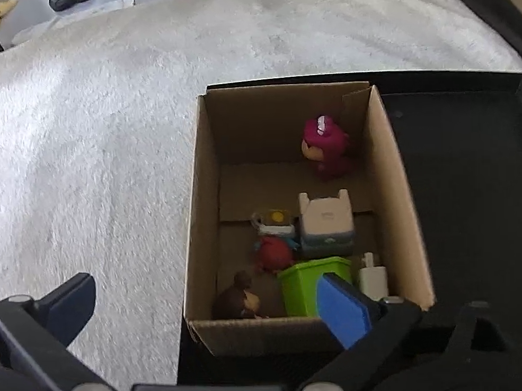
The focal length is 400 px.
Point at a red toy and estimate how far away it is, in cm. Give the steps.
Pixel: (325, 140)
Edges: (310, 160), (345, 133)
Span in the image = √((345 − 310)² + (160 − 133)²) = 44 px
Real span ≈ 3.4 cm
Distance = focal length × real span / span in the image = 400 × 3.4 / 44 = 30.9 cm
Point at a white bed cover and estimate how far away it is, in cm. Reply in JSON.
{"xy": [42, 164], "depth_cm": 41.9}
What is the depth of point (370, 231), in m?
0.287
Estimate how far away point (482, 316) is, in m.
0.075
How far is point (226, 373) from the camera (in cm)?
24.0
